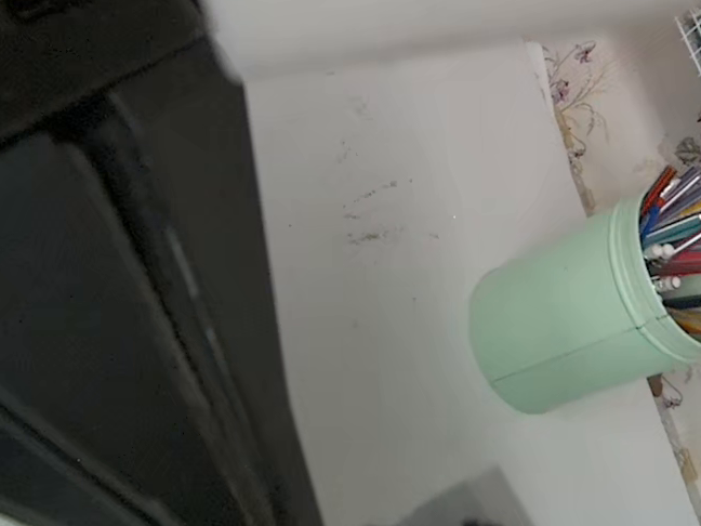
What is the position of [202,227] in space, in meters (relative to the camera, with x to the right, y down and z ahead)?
(-0.018, -0.005, 0.094)

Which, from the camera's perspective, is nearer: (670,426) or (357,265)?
(357,265)

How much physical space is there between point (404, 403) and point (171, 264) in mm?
407

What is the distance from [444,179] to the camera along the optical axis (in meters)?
0.578

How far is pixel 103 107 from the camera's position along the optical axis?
0.087m

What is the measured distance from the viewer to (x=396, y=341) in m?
0.499

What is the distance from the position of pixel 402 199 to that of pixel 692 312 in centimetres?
21.8

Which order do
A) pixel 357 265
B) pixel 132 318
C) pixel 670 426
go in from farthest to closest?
pixel 670 426 → pixel 357 265 → pixel 132 318

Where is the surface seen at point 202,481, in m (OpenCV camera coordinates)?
(-0.017, 0.024, 0.095)

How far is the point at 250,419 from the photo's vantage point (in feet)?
0.330

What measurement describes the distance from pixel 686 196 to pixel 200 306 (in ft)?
1.437

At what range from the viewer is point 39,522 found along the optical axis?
114 mm

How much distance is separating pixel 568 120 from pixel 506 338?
304mm

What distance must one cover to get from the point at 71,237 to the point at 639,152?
26.13 inches

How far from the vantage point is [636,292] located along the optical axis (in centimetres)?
41.9

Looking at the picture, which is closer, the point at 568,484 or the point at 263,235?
the point at 263,235

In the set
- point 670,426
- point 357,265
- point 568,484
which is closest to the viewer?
point 357,265

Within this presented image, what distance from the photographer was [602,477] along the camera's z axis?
1.841 feet

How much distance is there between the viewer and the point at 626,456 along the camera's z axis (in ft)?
1.920

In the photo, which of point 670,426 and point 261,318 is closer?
point 261,318

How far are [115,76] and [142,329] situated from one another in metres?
0.027

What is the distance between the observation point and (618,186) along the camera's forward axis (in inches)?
26.81

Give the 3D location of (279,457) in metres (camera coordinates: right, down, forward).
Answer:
(-0.009, 0.023, 0.104)
